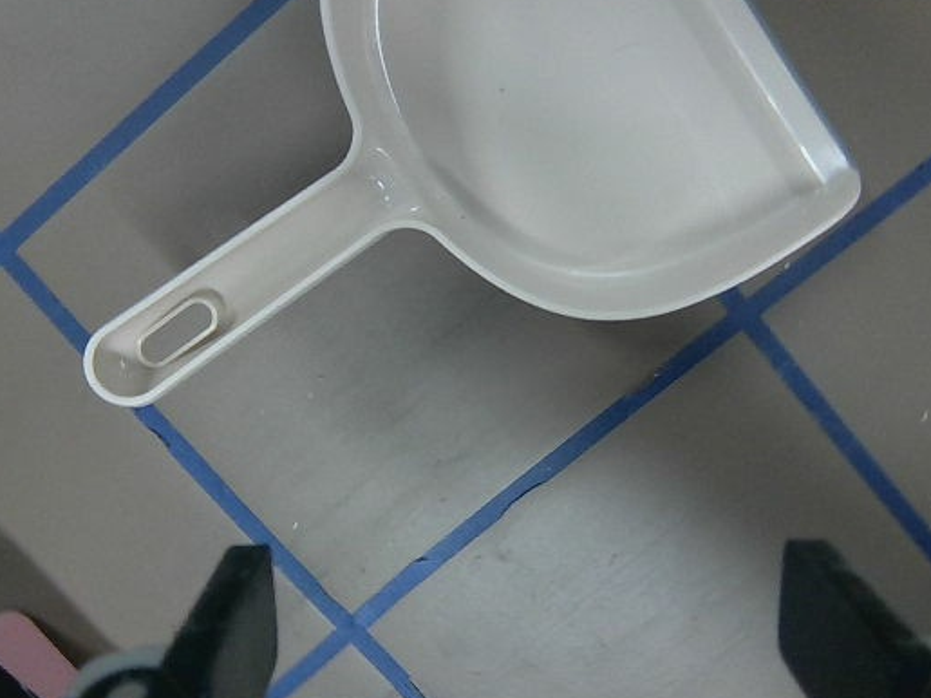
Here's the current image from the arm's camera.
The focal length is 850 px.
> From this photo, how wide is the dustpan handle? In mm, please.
30
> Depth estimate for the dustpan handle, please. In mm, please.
306
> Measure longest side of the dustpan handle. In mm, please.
122
